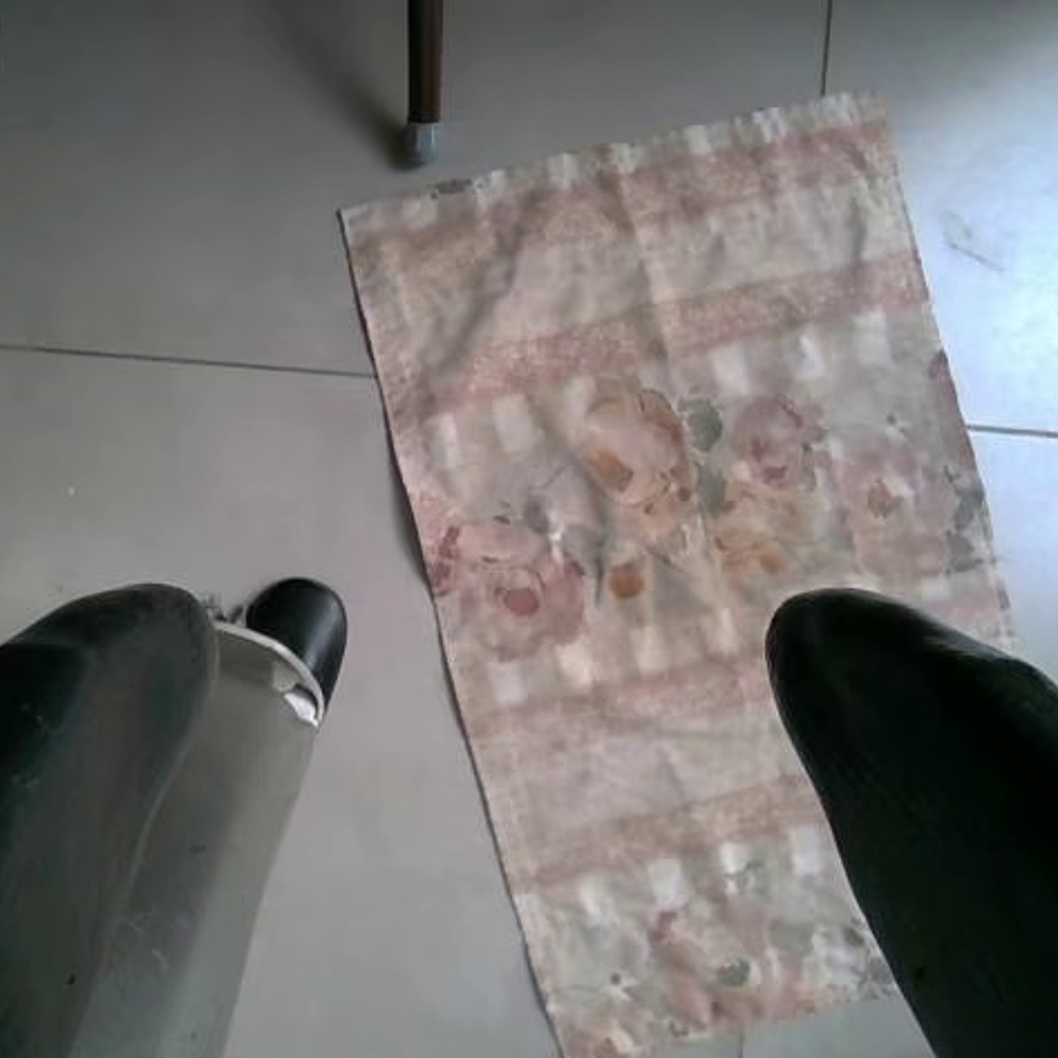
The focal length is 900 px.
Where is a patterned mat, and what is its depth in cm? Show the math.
Pixel: (667, 560)
Edges: (607, 147), (823, 1004)
Apparent size = √((823 − 607)² + (1004 − 147)²) = 884 px
Physical size ≈ 62.6 cm
Distance from the camera = focal length × physical size ÷ apparent size = 900 × 62.6 ÷ 884 = 63.7 cm
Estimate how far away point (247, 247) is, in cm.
62.7
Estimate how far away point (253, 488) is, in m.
0.628
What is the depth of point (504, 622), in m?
0.630
